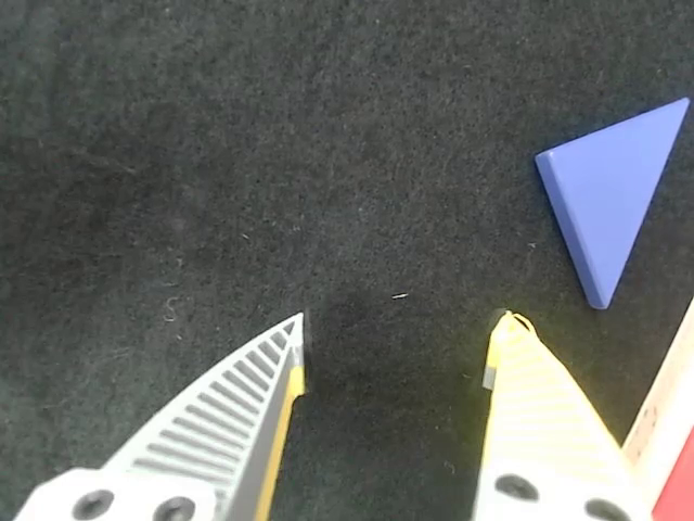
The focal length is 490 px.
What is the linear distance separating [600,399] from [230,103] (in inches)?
5.46

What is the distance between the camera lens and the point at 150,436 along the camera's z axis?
3.33 inches

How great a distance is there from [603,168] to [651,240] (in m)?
0.030

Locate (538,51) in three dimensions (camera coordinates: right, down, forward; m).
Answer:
(0.060, -0.060, 0.147)

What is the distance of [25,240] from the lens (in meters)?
0.134

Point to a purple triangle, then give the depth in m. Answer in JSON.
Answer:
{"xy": [607, 190], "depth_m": 0.139}

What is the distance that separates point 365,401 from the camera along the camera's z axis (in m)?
0.141

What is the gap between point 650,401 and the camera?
148 millimetres

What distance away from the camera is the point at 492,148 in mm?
146

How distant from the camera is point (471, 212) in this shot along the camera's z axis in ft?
0.475

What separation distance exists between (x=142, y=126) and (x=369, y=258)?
0.240 feet

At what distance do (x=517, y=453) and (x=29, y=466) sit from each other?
0.126 m

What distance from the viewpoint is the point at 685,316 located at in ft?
0.491

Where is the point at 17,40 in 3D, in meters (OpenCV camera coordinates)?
(-0.087, -0.058, 0.135)

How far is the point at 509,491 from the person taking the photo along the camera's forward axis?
75 millimetres
